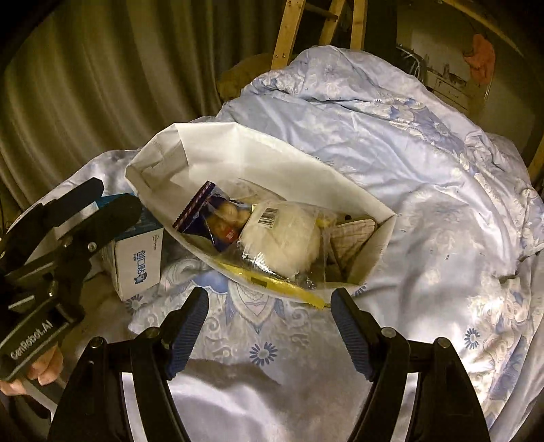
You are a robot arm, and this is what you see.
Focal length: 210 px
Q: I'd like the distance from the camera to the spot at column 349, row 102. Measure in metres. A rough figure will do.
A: Its depth is about 0.41 metres.
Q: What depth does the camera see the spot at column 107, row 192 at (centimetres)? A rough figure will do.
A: 18 centimetres.
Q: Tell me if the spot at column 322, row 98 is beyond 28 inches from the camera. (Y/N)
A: N
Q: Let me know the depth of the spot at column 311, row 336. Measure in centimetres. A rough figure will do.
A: Somewhere near 16 centimetres.
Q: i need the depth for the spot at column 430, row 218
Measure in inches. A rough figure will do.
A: Roughly 9 inches from the viewpoint.
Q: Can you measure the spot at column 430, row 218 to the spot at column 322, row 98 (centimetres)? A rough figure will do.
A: Roughly 38 centimetres.
